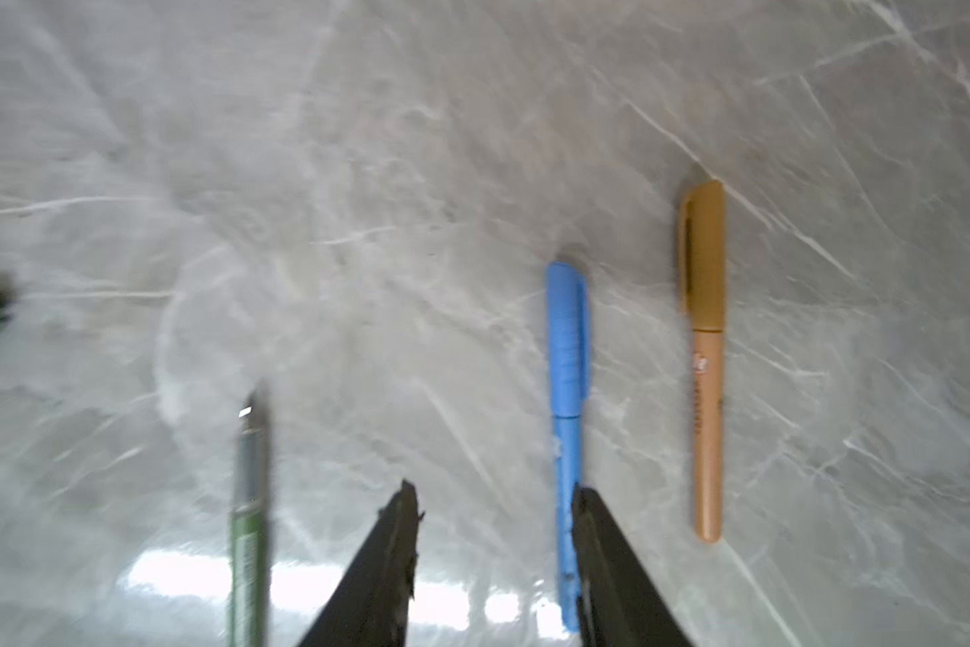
Printing this photo line by line beginning at the top, would the blue pen at (568, 388) start printing later than the mid green pen at (250, 521)?
no

A curtain drawn sideways across the camera's view hides the blue pen at (568, 388) sooner than the mid green pen at (250, 521). Was it drawn from the left or right?
right

Right or left: which direction should I push the orange-brown pen at (705, 362) to close its gap with the photo's centre line?
left

After the wrist spins the camera half a turn around its viewing axis, where would the mid green pen at (250, 521) be relative to the orange-brown pen at (705, 362): left or right?
right

